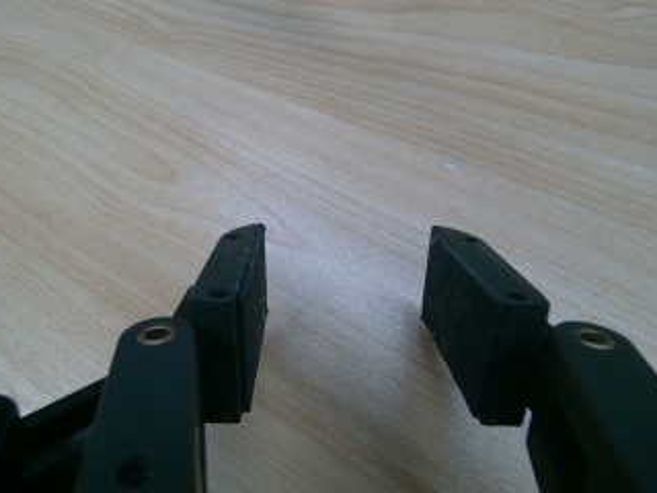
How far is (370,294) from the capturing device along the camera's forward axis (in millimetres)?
117

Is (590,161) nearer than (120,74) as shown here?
Yes

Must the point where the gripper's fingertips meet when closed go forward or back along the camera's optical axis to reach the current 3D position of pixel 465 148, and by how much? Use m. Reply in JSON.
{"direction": "forward", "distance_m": 0.030}

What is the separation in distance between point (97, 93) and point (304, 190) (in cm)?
9.3

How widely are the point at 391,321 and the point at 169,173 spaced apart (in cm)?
8.4

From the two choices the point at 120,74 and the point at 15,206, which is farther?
the point at 120,74

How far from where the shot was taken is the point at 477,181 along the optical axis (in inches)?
5.36

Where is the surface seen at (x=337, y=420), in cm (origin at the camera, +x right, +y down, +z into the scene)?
(0.2, 3.9, 10.1)

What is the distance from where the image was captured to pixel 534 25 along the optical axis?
0.176 meters

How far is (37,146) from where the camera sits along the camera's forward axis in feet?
0.487

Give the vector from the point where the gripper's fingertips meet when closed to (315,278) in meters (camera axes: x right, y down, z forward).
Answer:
(-0.008, 0.002, 0.007)

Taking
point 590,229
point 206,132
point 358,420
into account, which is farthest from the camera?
point 206,132

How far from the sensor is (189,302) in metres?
0.070

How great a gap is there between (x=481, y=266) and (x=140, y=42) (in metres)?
0.167

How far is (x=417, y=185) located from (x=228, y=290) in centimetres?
8.1

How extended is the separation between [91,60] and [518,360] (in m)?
0.185

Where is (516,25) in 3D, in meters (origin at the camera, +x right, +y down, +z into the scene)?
(0.073, -0.086, 0.176)

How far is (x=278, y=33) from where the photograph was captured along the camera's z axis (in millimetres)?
178

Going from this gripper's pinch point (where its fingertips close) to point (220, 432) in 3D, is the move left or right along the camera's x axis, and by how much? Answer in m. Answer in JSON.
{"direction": "left", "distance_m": 0.028}

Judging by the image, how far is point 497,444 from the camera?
9.8 centimetres

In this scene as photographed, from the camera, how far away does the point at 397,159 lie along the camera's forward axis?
0.141 metres

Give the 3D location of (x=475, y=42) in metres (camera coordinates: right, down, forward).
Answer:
(0.056, -0.078, 0.171)

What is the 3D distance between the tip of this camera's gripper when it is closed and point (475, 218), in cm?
4.4

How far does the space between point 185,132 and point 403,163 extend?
7.4cm

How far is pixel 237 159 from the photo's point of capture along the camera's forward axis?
14.3 cm

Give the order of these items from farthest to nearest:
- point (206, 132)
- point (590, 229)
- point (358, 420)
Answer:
point (206, 132) > point (590, 229) > point (358, 420)
